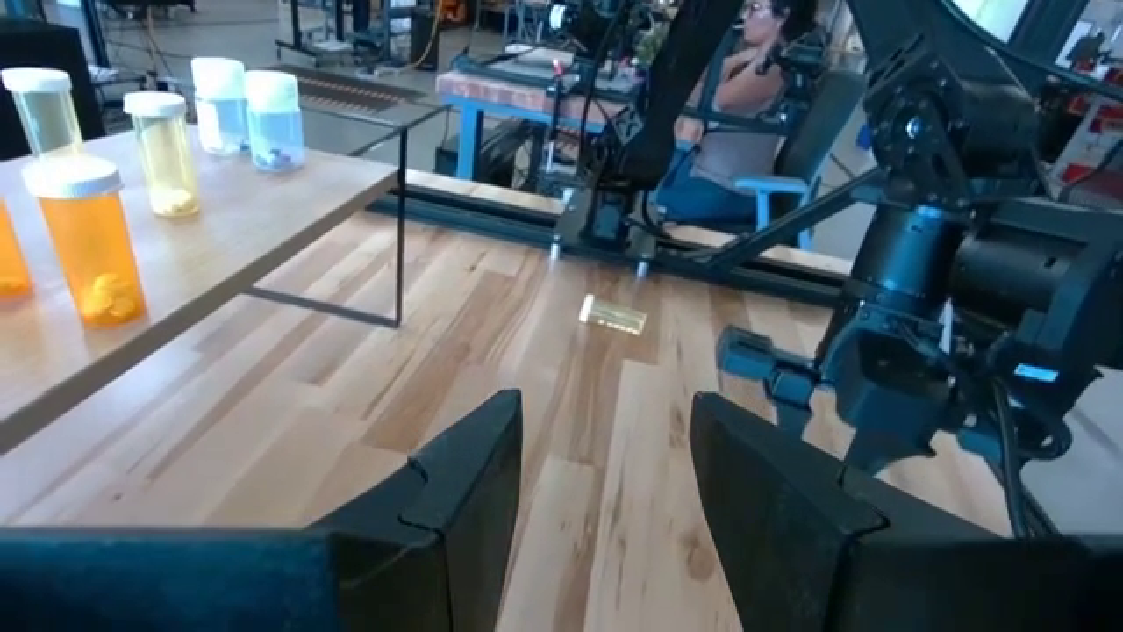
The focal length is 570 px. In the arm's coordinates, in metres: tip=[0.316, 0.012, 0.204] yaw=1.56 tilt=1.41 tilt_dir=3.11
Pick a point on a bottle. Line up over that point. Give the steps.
Bottle: at (158, 107)
Going straight down, the gripper lands: below the image
Gap right in the image ≈ -0.224 m
Gap up in the image ≈ 0.224 m
Image right, in the arm's axes = (cos(yaw), sin(yaw)) = (cos(1.56), sin(1.56)) = (0.011, 1.000)
Image up, in the arm's axes = (-sin(yaw), cos(yaw)) = (-1.000, 0.011)
Move = gap right × image right + gap up × image up = -0.224 × (0.011, 1.000) + 0.224 × (-1.000, 0.011) = (-0.226, -0.222) m
Goal = tip + move = (0.316, 0.012) + (-0.226, -0.222) = (0.090, -0.210) m
Distance to move = √((-0.226)² + (-0.222)²) = 0.317 m
Lined up before moving (within 0.02 m)? 0.317 ≥ 0.02, so no
